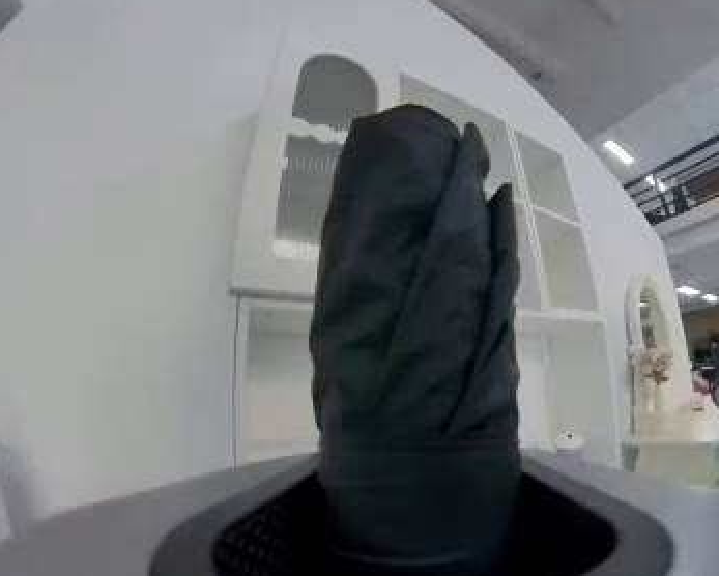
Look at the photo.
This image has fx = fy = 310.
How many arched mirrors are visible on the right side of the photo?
There is one arched mirror visible on the right side.
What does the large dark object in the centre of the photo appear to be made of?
Dark fabric
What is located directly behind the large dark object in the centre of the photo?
A white cabinet with open shelves stands behind it.
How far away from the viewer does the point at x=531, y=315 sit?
65.9 cm
